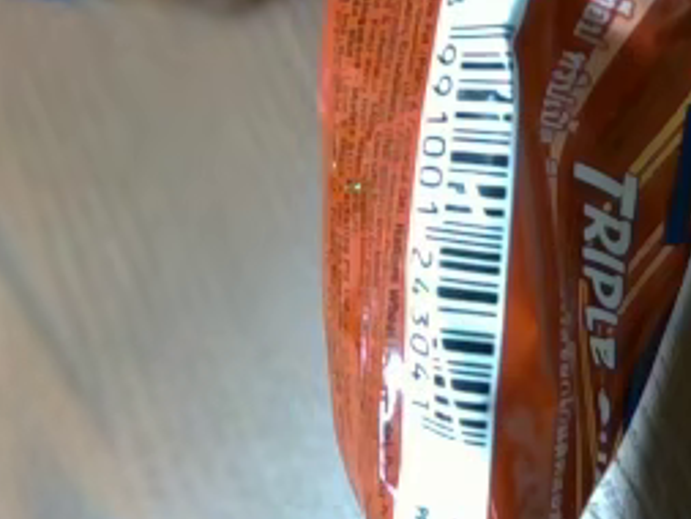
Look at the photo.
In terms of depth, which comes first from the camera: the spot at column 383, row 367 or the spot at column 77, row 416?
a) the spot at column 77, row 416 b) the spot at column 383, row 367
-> b) the spot at column 383, row 367
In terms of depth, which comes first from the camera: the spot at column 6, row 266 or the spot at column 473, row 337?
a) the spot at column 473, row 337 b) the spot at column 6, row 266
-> a) the spot at column 473, row 337
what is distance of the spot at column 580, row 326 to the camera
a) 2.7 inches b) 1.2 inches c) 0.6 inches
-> a) 2.7 inches
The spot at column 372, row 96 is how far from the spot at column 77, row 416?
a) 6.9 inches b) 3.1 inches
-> a) 6.9 inches
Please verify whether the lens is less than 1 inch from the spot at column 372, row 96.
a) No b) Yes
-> a) No
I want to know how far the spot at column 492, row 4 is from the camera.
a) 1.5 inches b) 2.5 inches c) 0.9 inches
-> b) 2.5 inches
